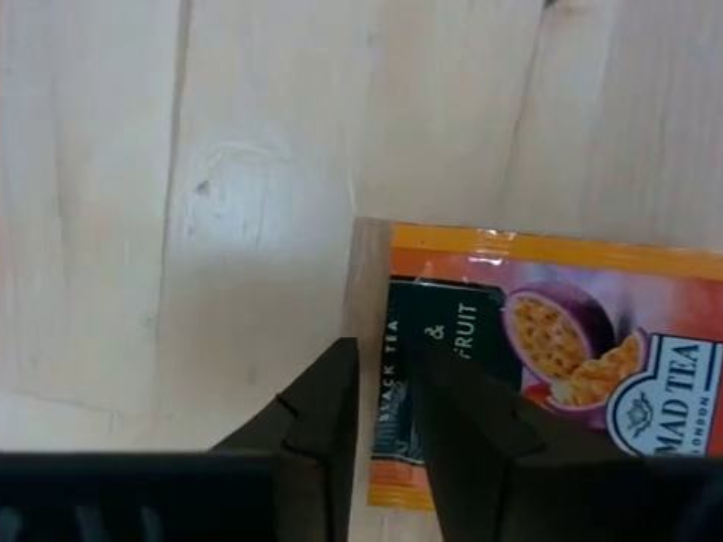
[request] Does point (627,416) fall at a range of less than 6 inches from the camera?
[reply] yes
[request] What's the depth of the red-orange tea sachet seen at (582,362) in this frame (inches)? Number only.
[reply] 4.0
[request] What is the distance between point (143,197) and the red-orange tea sachet seen at (582,362), measured point to point (inches)? Number only.
[reply] 3.9
[request] what depth is point (27,413) at
Give it in inches. Number only.
[reply] 4.7
[request] Please report the distance between the lens and point (169,137). Give it in inches. Number only.
[reply] 4.1
[request] camera to point (143,197) distance pls
Give it in inches. Number only.
[reply] 4.2
[request] How far away from the viewer does point (601,127) sit (inches)? Number only.
[reply] 3.8
[request] How far does point (627,416) sit from point (601,127) (inches)? Number only.
[reply] 2.3
